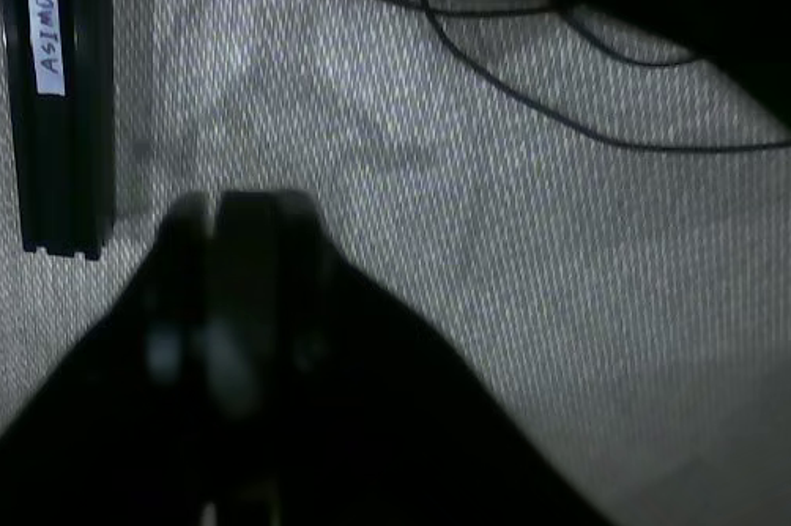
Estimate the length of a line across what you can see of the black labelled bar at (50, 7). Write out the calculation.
True size ≈ 6.8 cm
Opposite edges: (2, 8), (111, 6)
Apparent size = √((111 − 2)² + (8 − 6)²) = 109 px
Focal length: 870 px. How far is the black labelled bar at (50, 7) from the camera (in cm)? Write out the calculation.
Distance from the camera = focal length × true size ÷ apparent size = 870 × 6.8 ÷ 109 = 54.3 cm
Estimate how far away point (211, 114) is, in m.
0.629
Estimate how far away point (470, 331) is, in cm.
73.6
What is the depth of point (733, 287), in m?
0.692
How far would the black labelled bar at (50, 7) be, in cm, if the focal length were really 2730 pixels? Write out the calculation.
Distance from the camera = focal length × true size ÷ apparent size = 2730 × 6.8 ÷ 109 = 170.3 cm
